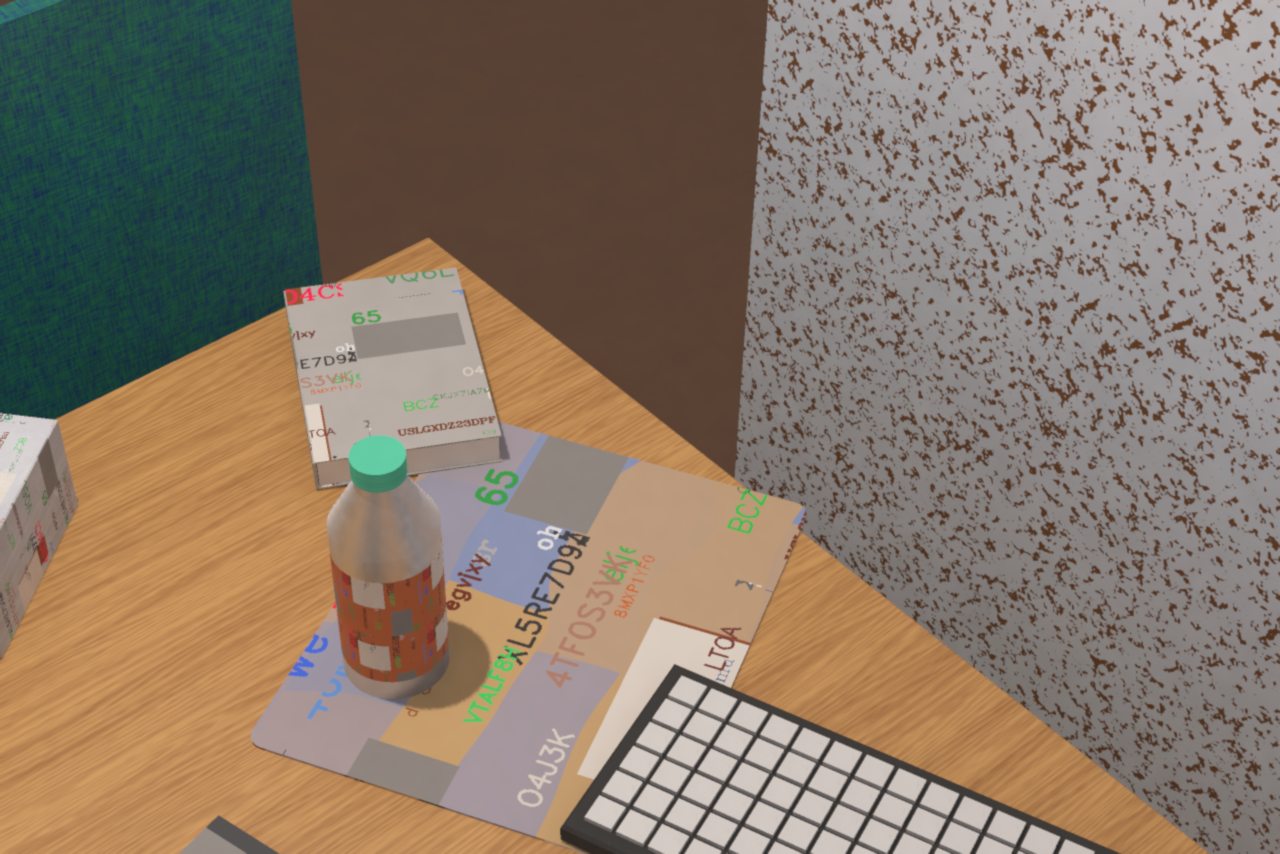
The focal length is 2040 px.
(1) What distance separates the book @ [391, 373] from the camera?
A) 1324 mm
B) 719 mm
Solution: A
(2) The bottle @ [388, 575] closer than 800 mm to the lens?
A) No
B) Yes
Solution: A
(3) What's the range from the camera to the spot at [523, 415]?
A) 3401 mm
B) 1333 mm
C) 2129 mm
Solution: B
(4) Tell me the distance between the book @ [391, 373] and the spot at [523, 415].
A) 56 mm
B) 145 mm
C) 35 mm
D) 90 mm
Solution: D
